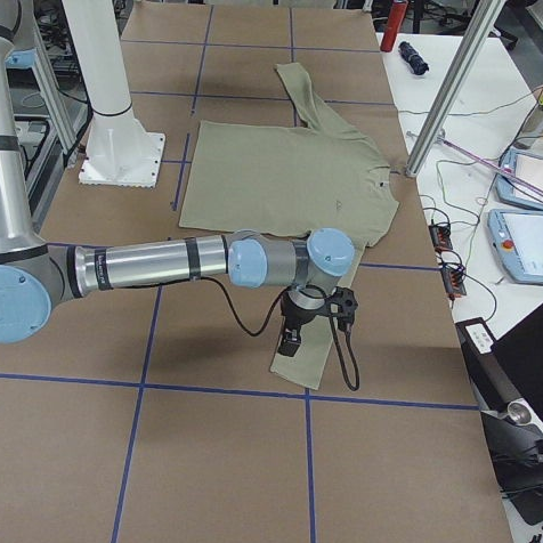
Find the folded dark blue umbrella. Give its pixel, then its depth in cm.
(418, 64), 197.0 cm
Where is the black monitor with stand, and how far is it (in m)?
(531, 387), 0.926 m
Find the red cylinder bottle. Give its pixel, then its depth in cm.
(395, 18), 197.9 cm
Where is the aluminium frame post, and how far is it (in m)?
(412, 162), 1.381 m
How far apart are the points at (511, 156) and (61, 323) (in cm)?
171.9
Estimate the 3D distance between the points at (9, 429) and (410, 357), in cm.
97.5
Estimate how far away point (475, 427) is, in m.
0.96
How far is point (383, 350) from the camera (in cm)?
108.1
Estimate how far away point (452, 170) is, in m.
1.62
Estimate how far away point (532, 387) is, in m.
0.92
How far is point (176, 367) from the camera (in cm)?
104.9
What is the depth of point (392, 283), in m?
1.19
